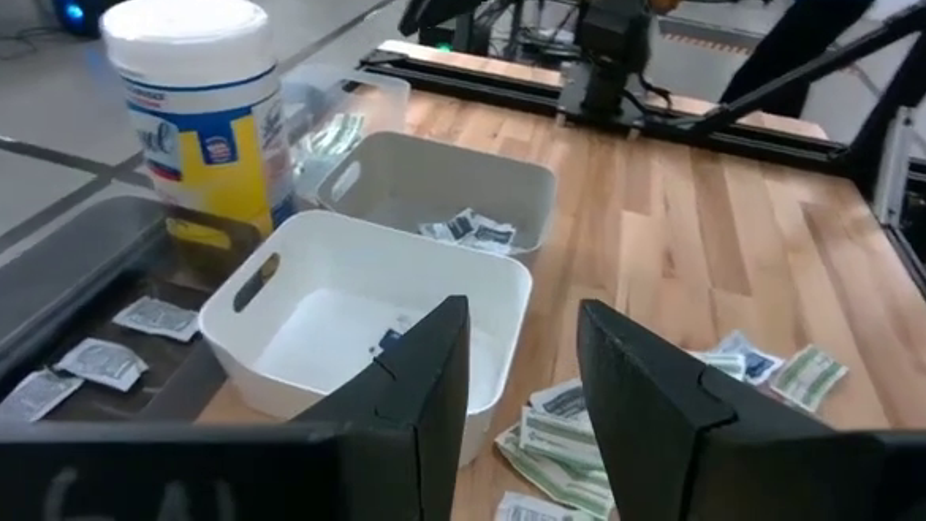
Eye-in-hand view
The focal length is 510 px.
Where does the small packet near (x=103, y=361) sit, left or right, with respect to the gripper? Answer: left
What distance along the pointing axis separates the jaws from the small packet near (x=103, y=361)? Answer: approx. 210 millimetres
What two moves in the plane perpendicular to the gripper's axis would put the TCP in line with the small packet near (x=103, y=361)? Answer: left by 280 millimetres and down by 148 millimetres
